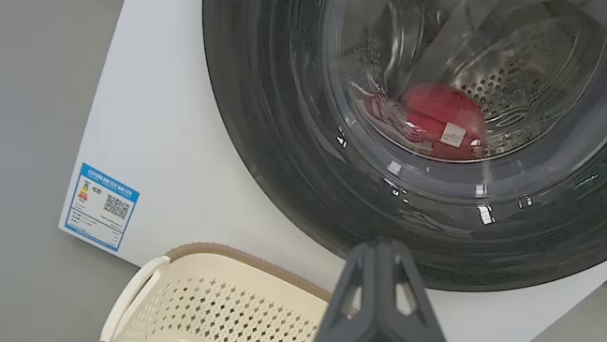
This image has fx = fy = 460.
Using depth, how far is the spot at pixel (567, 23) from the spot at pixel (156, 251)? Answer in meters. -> 0.496 meters
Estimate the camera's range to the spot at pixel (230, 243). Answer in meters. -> 0.534 meters
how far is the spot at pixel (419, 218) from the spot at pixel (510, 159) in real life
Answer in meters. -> 0.127 meters
